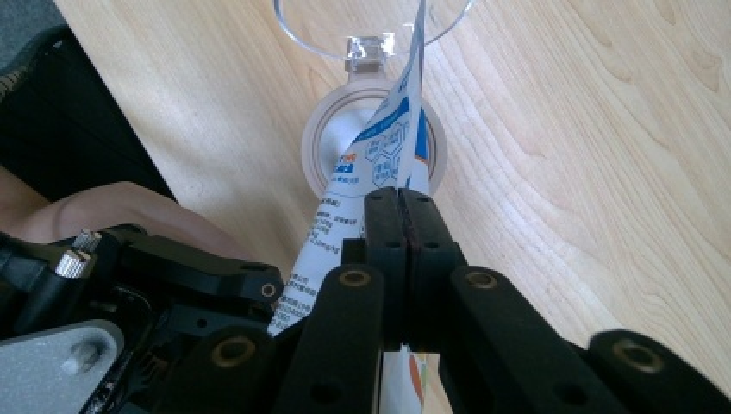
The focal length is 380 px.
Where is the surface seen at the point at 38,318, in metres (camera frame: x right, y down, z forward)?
(-0.092, 0.031, 0.105)

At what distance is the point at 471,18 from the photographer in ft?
0.98

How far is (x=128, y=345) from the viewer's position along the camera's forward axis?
0.12 m

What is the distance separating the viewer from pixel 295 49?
290mm

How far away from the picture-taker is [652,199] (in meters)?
0.31

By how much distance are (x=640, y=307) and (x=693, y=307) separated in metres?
0.05

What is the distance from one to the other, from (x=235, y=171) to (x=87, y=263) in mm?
179

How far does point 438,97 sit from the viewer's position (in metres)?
0.30

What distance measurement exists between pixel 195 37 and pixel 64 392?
0.27m

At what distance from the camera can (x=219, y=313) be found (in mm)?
143

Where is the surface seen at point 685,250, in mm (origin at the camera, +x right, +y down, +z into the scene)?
(270, 37, 313)

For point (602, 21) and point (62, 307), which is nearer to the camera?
point (62, 307)

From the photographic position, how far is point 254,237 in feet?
0.95

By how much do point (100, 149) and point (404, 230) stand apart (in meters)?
0.33

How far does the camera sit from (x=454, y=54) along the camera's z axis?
11.73 inches

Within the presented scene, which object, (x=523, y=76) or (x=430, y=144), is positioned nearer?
(x=430, y=144)

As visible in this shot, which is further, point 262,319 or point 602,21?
point 602,21

